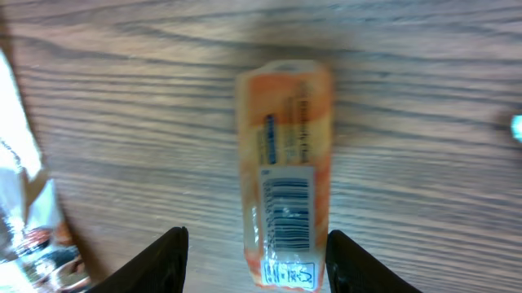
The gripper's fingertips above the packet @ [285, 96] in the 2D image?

No

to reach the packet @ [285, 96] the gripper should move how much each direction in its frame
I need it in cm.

Right by 0.8 cm / up by 5.1 cm / forward by 0.7 cm

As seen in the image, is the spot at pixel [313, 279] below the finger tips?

Yes

